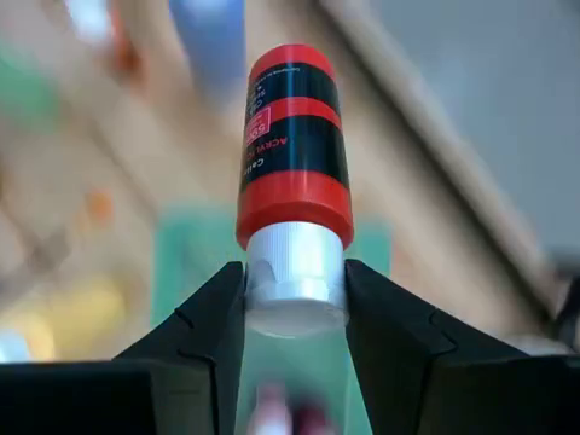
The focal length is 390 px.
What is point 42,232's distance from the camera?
358 mm

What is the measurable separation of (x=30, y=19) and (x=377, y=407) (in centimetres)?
45.1

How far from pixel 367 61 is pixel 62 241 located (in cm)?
34.0

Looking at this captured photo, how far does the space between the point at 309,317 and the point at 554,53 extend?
0.464 meters

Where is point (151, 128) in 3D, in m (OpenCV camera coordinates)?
(-0.133, -0.085, 0.369)

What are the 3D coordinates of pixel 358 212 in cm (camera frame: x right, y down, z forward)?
(6.4, -0.5, 38.2)

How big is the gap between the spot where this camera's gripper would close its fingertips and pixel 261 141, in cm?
4.3

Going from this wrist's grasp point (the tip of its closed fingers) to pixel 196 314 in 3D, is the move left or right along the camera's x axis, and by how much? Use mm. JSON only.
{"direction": "left", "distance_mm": 21}

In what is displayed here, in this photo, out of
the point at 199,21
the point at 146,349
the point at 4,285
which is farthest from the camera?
the point at 4,285

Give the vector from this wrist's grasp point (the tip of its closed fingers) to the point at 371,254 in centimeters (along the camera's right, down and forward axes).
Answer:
(7.4, 1.7, 27.3)

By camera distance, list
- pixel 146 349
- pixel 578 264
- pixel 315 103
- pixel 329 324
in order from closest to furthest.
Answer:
pixel 146 349 → pixel 329 324 → pixel 315 103 → pixel 578 264

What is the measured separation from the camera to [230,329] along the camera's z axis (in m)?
0.074

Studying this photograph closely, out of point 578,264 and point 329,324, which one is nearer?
point 329,324

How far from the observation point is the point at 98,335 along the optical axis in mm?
353

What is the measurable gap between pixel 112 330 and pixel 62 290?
0.203ft

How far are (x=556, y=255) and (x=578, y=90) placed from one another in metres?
0.173

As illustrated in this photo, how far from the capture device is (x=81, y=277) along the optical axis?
1.183 feet

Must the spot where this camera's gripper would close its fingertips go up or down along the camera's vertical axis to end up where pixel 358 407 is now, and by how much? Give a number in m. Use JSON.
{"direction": "down", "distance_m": 0.162}

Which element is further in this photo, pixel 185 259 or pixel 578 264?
pixel 578 264

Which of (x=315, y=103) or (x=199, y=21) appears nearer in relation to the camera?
(x=315, y=103)

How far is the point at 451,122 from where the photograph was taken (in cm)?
39.1

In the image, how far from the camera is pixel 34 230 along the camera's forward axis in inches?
14.08

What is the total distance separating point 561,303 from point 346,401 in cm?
22.2

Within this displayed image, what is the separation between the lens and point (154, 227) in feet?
1.204

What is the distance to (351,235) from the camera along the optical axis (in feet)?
0.356

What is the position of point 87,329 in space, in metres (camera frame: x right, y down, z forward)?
(-0.179, 0.099, 0.336)

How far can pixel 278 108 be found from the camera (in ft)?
0.401
